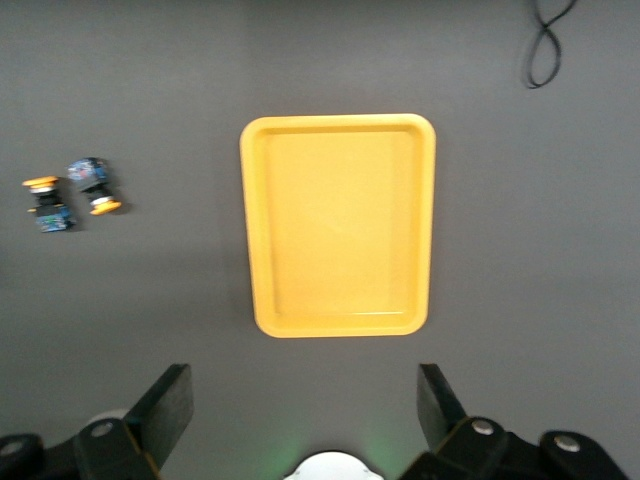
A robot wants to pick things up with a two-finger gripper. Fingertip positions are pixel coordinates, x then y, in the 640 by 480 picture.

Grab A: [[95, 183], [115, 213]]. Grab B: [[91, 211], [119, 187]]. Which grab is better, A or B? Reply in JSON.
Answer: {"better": "B", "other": "finger_hits_object"}

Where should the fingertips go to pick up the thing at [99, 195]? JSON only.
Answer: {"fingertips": [[84, 155], [105, 215]]}

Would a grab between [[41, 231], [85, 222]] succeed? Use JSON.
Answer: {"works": true}

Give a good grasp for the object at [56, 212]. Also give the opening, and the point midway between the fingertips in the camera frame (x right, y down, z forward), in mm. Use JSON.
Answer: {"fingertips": [[40, 174], [55, 232]], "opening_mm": 89, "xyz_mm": [-415, -57, 579]}

